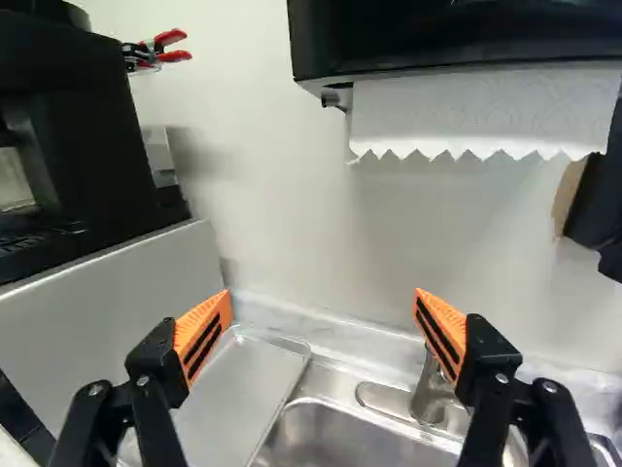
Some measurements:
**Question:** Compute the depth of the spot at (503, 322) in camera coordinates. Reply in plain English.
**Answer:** Its depth is about 17 inches.

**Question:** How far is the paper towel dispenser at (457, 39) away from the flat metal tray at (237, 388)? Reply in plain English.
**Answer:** About 24 inches.

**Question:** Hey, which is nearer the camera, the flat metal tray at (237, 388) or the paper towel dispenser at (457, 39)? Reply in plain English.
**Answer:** Should be the paper towel dispenser.

